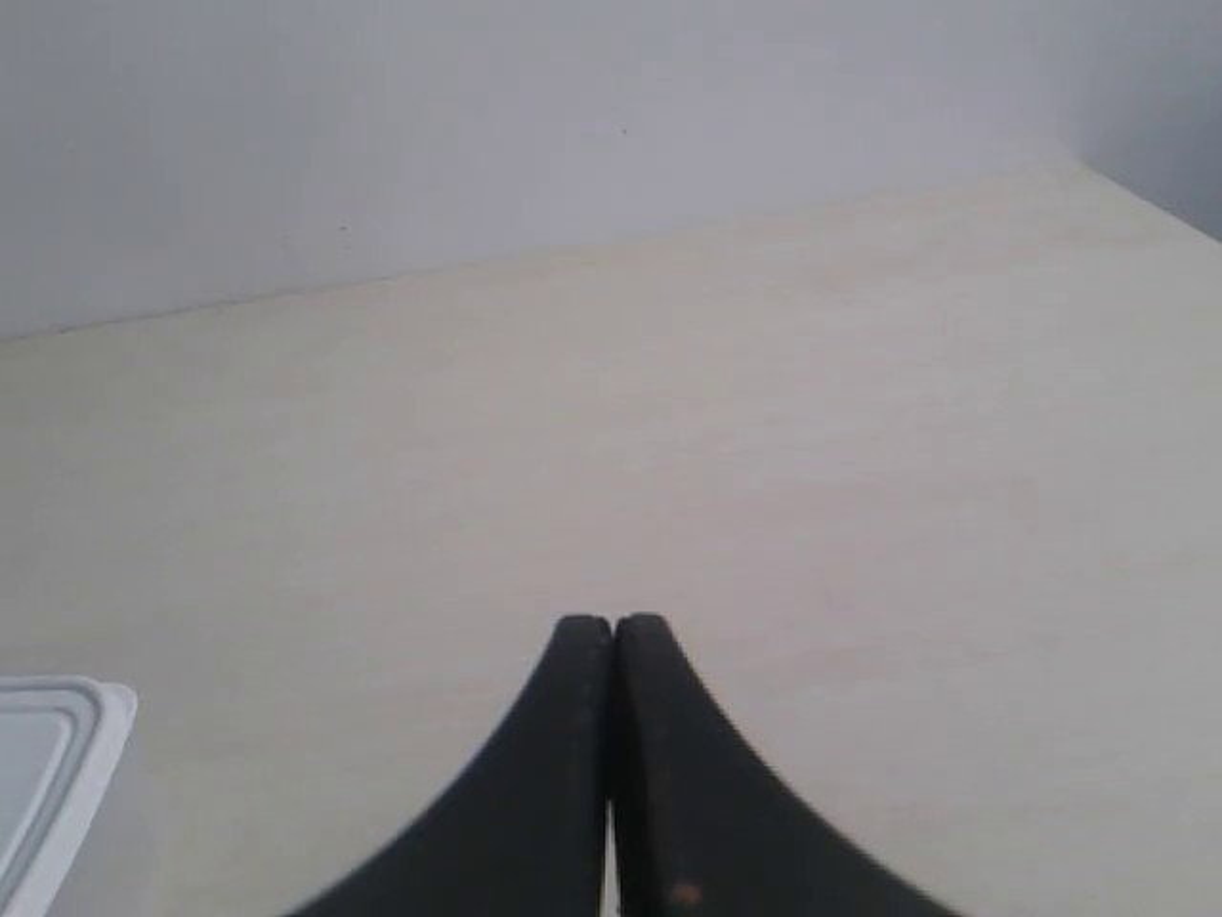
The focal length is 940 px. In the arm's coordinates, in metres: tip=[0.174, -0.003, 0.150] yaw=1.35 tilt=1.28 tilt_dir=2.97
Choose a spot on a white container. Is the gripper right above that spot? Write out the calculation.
White container: pixel (48, 763)
Where the gripper would land: below the image
Gap right in the image ≈ -0.177 m
Gap up in the image ≈ 0.081 m
Image right, in the arm's axes = (cos(yaw), sin(yaw)) = (cos(1.35), sin(1.35)) = (0.219, 0.976)
Image up, in the arm's axes = (-sin(yaw), cos(yaw)) = (-0.976, 0.219)
Move = gap right × image right + gap up × image up = -0.177 × (0.219, 0.976) + 0.081 × (-0.976, 0.219) = (-0.118, -0.155) m
New position = tip + move = (0.174, -0.003) + (-0.118, -0.155) = (0.056, -0.158) m
Distance to move = √((-0.118)² + (-0.155)²) = 0.195 m
Lined up (within 0.02 m)? 0.195 ≥ 0.02, so no
